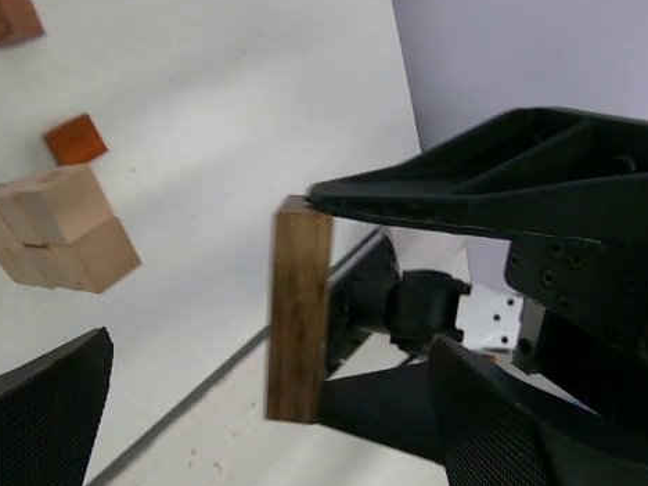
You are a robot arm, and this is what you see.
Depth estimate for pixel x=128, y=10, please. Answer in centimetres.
The scene depth at pixel x=128, y=10 is 41 centimetres.
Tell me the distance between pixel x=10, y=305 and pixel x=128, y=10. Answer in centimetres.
distance from pixel x=10, y=305 to pixel x=128, y=10 is roughly 23 centimetres
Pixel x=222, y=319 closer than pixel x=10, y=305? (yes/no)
no
